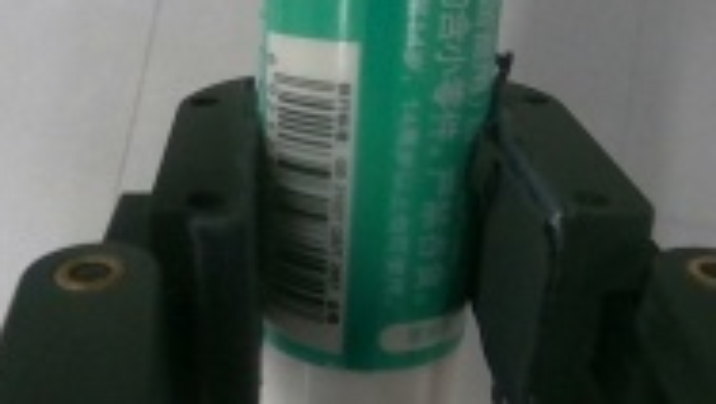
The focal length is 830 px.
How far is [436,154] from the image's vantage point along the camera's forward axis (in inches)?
3.12

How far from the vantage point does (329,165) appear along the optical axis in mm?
79

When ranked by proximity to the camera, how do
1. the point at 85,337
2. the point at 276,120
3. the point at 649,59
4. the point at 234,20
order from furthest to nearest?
the point at 234,20, the point at 649,59, the point at 276,120, the point at 85,337

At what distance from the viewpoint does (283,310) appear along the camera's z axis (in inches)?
3.35

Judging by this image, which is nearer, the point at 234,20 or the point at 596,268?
the point at 596,268

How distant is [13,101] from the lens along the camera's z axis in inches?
6.93

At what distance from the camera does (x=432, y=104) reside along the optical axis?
0.255 ft

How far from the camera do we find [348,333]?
0.08m

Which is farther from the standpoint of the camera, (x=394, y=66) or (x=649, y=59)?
(x=649, y=59)

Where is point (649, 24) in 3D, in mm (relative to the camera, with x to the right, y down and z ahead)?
(47, -28, 137)

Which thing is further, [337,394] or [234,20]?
[234,20]

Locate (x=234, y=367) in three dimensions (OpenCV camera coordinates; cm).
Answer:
(-1.1, 1.5, 7.2)

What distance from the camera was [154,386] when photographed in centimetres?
5.6

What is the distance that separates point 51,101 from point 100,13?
2.1 cm

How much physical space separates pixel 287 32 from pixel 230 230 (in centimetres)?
2.1

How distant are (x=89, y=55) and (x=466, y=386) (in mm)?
103

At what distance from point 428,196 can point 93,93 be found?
0.364 ft

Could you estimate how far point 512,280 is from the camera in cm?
7.9

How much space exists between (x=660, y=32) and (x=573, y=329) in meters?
0.08

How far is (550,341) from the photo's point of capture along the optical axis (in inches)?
2.92

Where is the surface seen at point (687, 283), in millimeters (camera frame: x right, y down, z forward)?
(28, 7, 72)

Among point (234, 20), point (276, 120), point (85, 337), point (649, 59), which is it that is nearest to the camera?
point (85, 337)

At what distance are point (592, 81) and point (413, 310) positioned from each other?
0.07 metres
